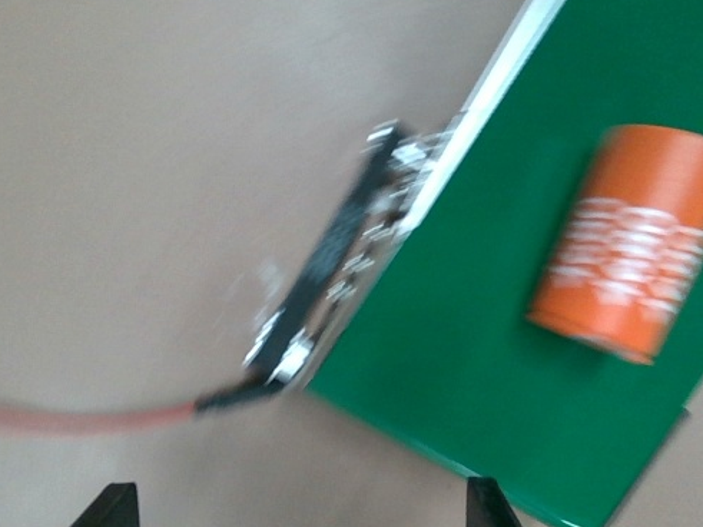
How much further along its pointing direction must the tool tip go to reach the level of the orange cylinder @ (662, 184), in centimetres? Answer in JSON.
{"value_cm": 4.9}

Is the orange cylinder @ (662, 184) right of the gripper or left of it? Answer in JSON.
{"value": "right"}

